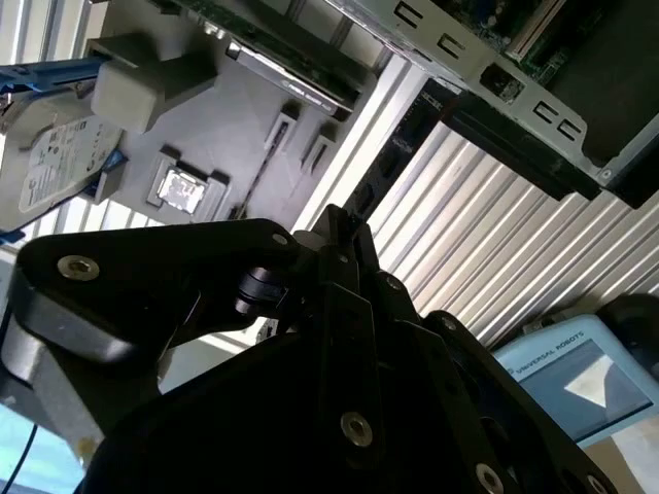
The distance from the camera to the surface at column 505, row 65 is 173 mm.
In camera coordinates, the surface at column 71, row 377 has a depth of 65 mm.
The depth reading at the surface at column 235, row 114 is 341 mm.
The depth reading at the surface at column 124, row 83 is 201 mm.
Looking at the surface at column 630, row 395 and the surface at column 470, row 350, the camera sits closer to the surface at column 470, row 350.
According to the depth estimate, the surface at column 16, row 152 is 224 mm from the camera.
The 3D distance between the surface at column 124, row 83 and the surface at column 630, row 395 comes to 584 mm.
